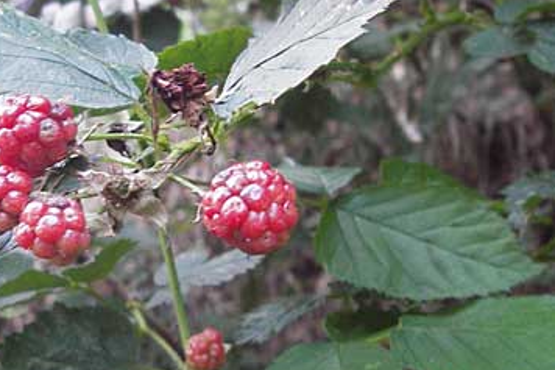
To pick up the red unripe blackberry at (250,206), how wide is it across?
1.5 cm
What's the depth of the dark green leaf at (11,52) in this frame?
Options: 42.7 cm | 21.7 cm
21.7 cm
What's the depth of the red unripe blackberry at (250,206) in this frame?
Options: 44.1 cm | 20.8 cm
20.8 cm
